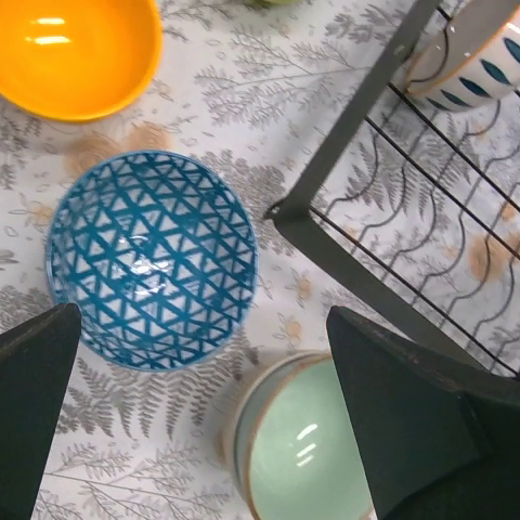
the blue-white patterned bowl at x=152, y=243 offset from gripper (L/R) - Left by 3 centimeters
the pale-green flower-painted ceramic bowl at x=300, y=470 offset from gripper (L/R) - Right by 7 centimeters
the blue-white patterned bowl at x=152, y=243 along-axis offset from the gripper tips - 10 centimeters
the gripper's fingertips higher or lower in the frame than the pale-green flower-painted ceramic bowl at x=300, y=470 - Higher
